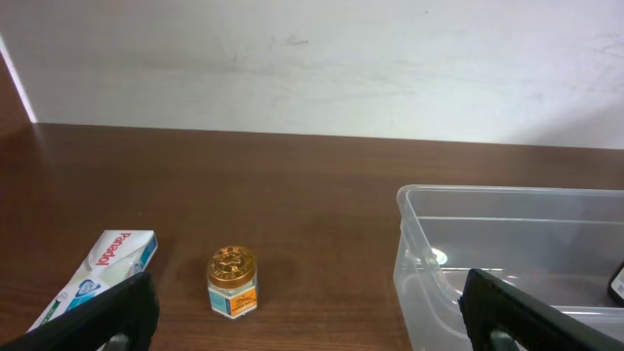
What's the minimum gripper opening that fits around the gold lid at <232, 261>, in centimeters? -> 3.9 centimeters
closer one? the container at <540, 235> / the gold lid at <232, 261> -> the gold lid
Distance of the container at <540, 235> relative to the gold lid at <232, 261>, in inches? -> 11.6 inches
